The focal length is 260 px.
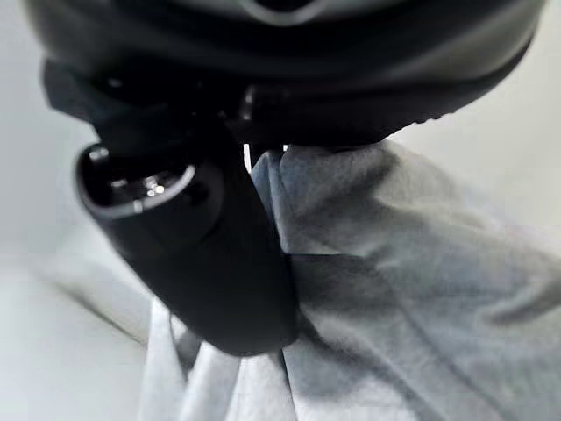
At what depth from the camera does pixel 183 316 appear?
7.0 cm

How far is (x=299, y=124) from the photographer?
0.061m

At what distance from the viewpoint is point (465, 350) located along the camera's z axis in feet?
0.273

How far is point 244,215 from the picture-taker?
6.1cm

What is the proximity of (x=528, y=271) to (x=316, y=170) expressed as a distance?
8.2cm

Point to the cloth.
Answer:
[394, 289]

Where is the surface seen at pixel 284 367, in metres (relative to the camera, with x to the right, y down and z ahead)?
(0.002, 0.052, 0.093)

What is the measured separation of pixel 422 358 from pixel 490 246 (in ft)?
0.149

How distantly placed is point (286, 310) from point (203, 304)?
0.024m

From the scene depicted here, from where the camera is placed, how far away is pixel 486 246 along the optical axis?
92 mm

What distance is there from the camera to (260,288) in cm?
6.9

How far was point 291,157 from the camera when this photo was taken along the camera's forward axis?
0.078 meters

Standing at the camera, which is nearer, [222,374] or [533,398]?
[533,398]

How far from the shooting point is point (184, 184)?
50mm

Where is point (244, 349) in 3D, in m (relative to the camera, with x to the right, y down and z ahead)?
(-0.010, 0.039, 0.079)

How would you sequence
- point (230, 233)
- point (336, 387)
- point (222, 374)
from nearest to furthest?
1. point (230, 233)
2. point (336, 387)
3. point (222, 374)

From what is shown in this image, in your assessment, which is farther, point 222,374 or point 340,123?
point 222,374

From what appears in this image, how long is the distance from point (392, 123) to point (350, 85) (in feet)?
0.080
